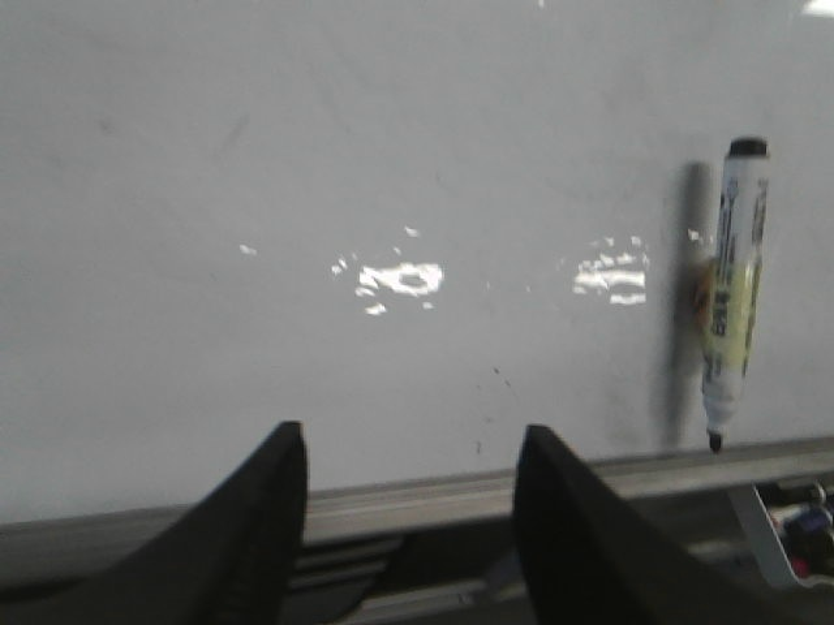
**Question:** Could a small rightward step, from the camera's view, help line the gripper up with the marker at (736, 272)?
**Answer:** yes

**Question:** After a vertical flip of this frame, where would the marker at (736, 272) appear: left or right?
**Answer:** right

